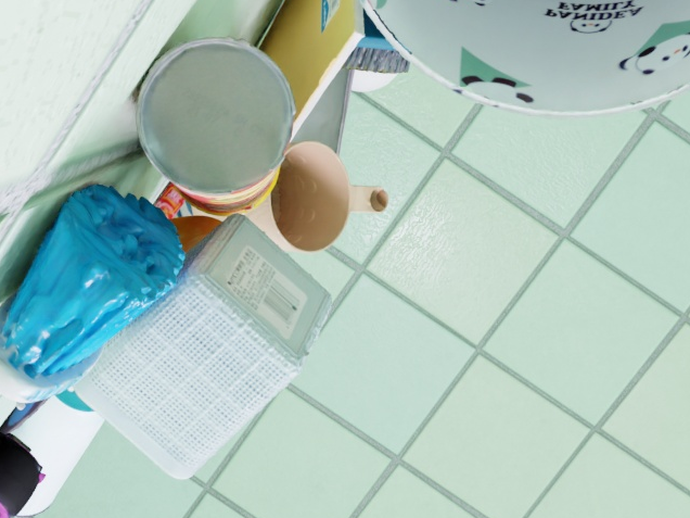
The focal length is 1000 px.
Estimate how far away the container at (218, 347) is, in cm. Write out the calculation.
Opposite edges: (292, 258), (127, 439)
Physical span parallel to the image plane ≈ 13.6 cm
Span in pixels = √((292 − 127)² + (439 − 258)²) = 245 px
Distance = focal length × physical span ÷ span in pixels = 1000 × 13.6 ÷ 245 = 55.5 cm
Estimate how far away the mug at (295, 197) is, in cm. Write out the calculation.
Opposite edges: (187, 251), (337, 155)
Physical span parallel to the image plane ≈ 14.1 cm
Span in pixels = √((337 − 187)² + (251 − 155)²) = 178 px
Distance = focal length × physical span ÷ span in pixels = 1000 × 14.1 ÷ 178 = 79.2 cm
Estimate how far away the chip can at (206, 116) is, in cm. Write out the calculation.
Opposite edges: (215, 39), (215, 214)
Physical span parallel to the image plane ≈ 9.3 cm
Span in pixels = 214 − 39 = 175 px
Distance = focal length × physical span ÷ span in pixels = 1000 × 9.3 ÷ 175 = 53.1 cm
